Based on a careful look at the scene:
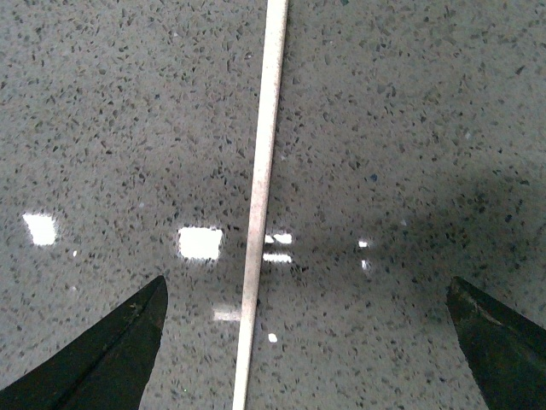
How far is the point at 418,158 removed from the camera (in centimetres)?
13.0

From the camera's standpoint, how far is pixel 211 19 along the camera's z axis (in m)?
0.132

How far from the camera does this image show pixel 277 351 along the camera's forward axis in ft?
0.492

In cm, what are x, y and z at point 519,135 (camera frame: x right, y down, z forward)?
(9.1, -2.7, 12.4)

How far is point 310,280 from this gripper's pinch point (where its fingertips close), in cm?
4.4

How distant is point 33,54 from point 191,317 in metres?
0.132

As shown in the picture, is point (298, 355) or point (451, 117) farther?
point (298, 355)

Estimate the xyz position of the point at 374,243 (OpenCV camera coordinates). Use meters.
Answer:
(0.041, 0.014, 0.137)

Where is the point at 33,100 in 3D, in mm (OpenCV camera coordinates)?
(-104, -47, 146)

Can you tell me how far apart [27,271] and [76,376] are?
0.127 m

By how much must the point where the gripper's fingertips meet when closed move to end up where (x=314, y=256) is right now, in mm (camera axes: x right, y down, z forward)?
(9, -3, 41)

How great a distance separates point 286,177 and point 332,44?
0.174 feet

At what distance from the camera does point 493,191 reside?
5.06 inches

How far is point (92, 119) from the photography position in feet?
0.474

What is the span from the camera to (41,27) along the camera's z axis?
0.464 feet

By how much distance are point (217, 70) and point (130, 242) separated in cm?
8.3

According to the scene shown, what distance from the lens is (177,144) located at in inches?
5.57

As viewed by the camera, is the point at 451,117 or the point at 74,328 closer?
the point at 451,117

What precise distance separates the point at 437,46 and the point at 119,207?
0.470ft

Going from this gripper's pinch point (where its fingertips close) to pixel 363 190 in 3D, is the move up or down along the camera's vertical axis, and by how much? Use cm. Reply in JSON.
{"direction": "up", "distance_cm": 3.0}

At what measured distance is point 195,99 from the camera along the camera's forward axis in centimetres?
13.8

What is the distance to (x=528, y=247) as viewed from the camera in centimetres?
13.0

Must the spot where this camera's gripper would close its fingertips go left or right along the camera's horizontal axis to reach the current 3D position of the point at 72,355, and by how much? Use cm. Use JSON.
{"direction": "left", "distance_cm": 4.7}

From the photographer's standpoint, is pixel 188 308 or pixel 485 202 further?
pixel 188 308
